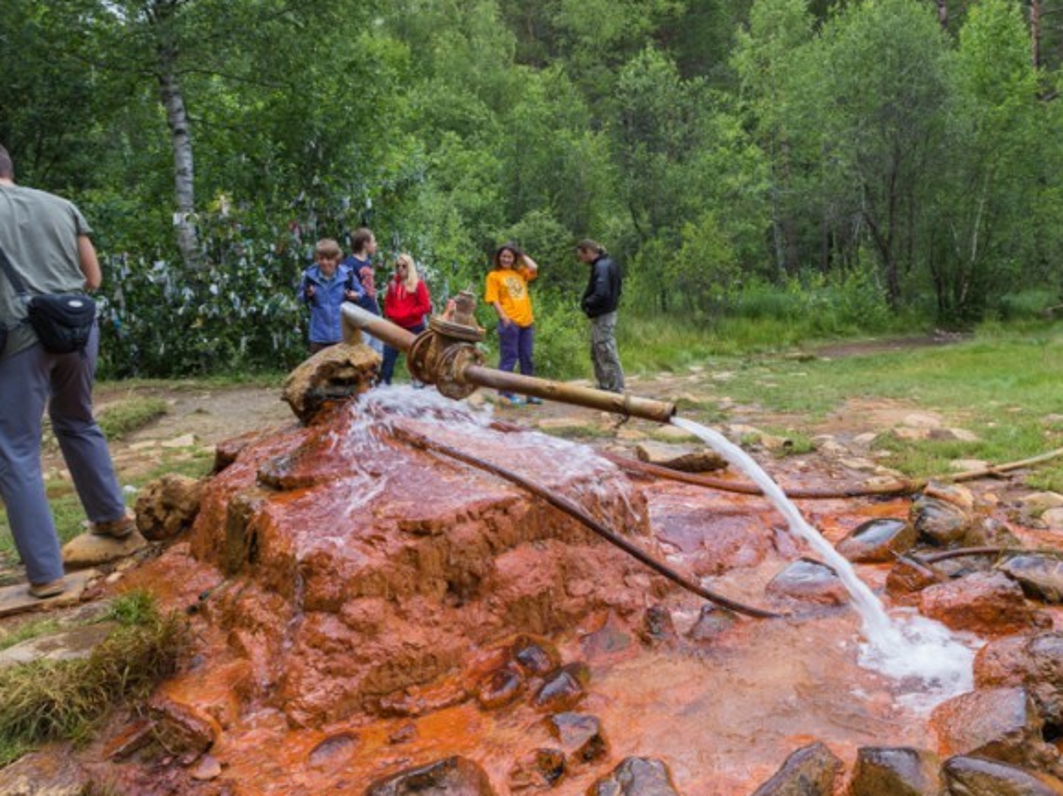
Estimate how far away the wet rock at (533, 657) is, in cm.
330.1
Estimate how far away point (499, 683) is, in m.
3.145
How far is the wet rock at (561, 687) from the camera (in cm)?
310.0
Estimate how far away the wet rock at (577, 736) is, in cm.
281.0
